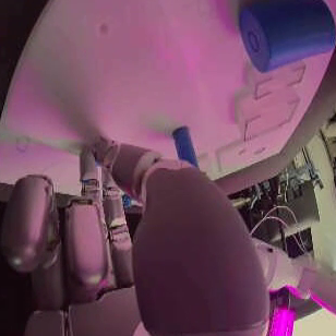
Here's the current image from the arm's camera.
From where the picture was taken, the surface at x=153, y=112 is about 4.8 in away.
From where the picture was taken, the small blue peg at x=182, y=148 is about 5.1 in away.
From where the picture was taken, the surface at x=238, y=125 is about 6.6 in away.
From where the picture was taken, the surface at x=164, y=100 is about 4.6 in away.
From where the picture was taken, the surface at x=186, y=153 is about 5.0 in away.
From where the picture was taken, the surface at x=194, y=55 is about 3.6 in away.
